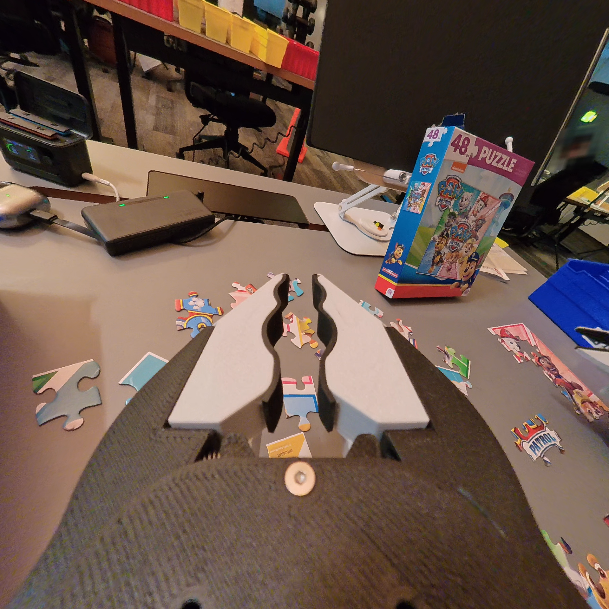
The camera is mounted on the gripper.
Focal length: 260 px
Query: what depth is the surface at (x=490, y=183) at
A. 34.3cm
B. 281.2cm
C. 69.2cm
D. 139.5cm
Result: A
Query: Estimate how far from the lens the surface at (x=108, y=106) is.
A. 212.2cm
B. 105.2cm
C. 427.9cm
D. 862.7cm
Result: A
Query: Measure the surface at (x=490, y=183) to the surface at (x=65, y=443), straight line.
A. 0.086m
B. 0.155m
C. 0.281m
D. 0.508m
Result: D
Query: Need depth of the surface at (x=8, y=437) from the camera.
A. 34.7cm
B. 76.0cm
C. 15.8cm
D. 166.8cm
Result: C
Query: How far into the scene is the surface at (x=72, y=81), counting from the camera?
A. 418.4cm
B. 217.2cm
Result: B
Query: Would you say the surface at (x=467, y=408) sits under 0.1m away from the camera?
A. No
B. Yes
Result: B
